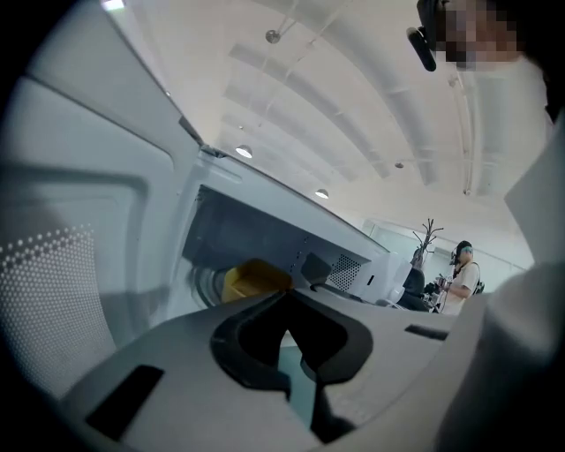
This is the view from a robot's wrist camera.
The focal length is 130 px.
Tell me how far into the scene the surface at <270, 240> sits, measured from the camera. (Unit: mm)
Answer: 409 mm
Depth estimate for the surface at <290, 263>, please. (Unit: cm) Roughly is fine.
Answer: 44 cm
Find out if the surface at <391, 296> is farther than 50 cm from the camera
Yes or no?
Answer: no
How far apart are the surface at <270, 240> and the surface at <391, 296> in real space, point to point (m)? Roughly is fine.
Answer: 0.34 m
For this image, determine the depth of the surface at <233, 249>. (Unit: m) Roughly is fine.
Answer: 0.37 m
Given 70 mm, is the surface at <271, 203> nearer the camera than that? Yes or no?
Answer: no
